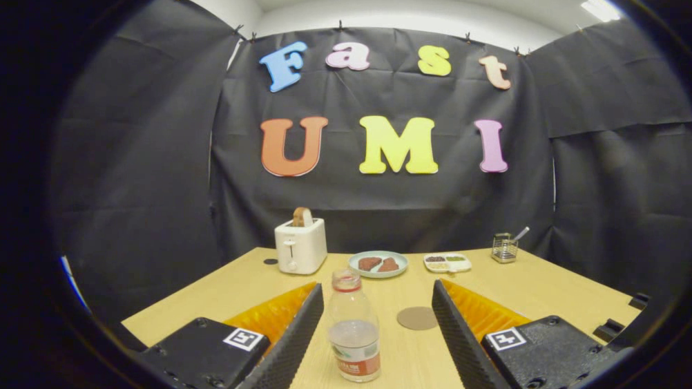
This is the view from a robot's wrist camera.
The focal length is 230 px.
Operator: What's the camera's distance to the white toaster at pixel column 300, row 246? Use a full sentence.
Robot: The distance from the camera to the white toaster at pixel column 300, row 246 is 63.3 centimeters.
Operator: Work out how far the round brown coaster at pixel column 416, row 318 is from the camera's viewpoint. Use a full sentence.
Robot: In this image, the depth of the round brown coaster at pixel column 416, row 318 is roughly 37.8 centimeters.
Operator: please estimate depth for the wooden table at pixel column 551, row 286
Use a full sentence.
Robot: The wooden table at pixel column 551, row 286 sits 38.9 centimeters from the camera.
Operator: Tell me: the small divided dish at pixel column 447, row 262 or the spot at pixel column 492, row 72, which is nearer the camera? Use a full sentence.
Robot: Of the small divided dish at pixel column 447, row 262 and the spot at pixel column 492, row 72, nearest the camera position is the small divided dish at pixel column 447, row 262.
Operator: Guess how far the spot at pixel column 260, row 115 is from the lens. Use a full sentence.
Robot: The depth of the spot at pixel column 260, row 115 is 99.2 centimeters.
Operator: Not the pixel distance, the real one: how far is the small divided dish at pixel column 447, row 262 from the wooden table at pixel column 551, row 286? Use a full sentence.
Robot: distance from the small divided dish at pixel column 447, row 262 to the wooden table at pixel column 551, row 286 is roughly 36.7 centimeters
